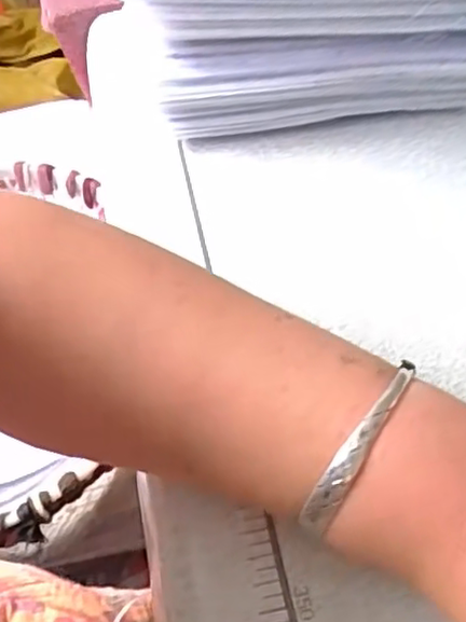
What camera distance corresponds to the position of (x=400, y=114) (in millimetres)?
415

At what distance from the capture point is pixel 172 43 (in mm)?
372

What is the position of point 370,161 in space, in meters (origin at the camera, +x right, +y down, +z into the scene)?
(0.080, -0.086, 0.402)

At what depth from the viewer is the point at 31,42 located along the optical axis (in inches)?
60.21

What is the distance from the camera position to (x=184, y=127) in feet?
1.344

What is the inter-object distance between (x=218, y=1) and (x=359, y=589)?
0.274m

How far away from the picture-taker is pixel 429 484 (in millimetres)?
199

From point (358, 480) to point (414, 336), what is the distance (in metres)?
0.130

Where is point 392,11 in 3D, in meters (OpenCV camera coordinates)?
(0.080, -0.150, 0.349)

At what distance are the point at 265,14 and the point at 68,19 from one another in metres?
0.225

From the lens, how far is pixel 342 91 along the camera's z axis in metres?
0.394

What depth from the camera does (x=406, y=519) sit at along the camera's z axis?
199 mm

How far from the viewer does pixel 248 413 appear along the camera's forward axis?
0.713ft

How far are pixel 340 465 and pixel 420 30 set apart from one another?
0.827 ft

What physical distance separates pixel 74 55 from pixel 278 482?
45.1 cm

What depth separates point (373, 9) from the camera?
0.349 meters

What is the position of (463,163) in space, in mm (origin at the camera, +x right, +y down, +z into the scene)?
(130, -83, 392)
